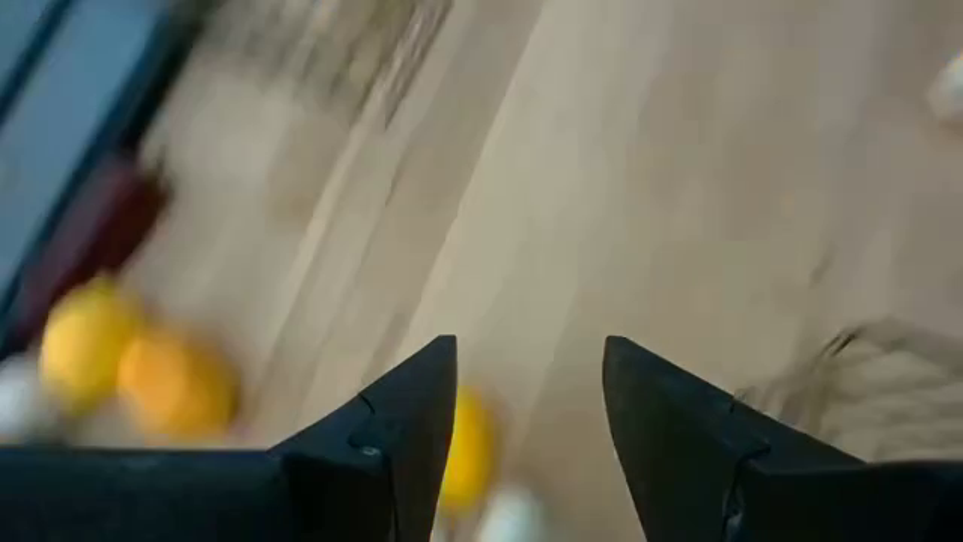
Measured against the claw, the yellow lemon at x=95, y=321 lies left.
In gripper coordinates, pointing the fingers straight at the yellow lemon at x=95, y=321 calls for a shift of 24.1cm to the left and 6.7cm down.
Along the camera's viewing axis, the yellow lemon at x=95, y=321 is 28.5cm out.
